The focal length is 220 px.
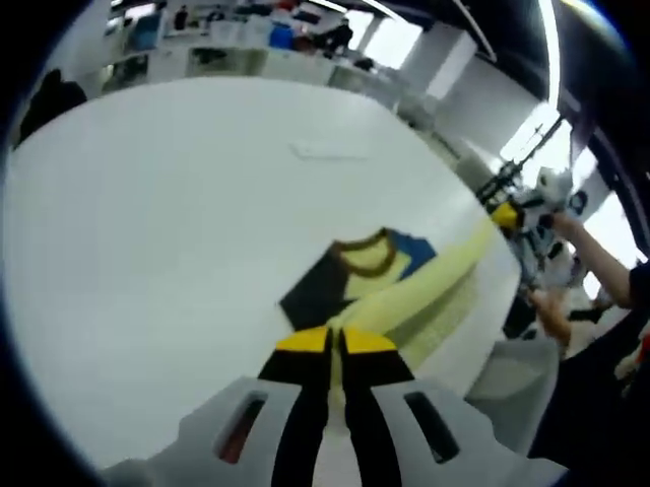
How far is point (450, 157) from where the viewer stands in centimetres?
373.2

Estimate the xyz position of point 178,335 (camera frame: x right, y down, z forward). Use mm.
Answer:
(-169, 106, 174)

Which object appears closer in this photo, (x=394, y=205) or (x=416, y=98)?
(x=394, y=205)

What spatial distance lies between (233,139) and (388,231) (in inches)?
14.59

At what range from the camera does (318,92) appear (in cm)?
77.4

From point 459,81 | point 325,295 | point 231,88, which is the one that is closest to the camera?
point 325,295

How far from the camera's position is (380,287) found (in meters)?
0.315

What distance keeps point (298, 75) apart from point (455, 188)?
2.031m

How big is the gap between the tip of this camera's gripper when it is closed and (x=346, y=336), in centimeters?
2.4

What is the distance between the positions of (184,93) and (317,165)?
1.715 feet

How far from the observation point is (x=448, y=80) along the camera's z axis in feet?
9.693

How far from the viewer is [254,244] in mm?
281

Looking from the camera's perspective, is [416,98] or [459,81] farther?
[459,81]

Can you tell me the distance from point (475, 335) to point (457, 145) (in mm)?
4829

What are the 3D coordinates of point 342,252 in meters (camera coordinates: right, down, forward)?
(0.014, 0.020, 0.321)

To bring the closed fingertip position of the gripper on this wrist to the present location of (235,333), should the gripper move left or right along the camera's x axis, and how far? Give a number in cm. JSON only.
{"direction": "left", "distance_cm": 10.6}

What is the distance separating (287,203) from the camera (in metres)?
0.347

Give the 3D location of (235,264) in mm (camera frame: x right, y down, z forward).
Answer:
(-124, 32, 253)

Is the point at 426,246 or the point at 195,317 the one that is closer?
the point at 195,317

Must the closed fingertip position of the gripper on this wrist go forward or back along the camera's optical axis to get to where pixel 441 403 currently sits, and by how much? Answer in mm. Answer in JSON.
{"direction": "back", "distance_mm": 77}

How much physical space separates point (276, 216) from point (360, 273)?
0.497 feet

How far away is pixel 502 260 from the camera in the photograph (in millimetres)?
572

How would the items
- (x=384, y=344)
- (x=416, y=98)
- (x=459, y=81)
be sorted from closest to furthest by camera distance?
(x=384, y=344), (x=416, y=98), (x=459, y=81)

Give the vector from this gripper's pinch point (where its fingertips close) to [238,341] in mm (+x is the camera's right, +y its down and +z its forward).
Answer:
(-102, 62, 78)

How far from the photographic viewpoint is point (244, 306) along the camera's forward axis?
22.8 cm

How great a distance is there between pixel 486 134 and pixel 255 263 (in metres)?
4.991

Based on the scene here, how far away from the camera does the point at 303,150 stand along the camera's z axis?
455 mm
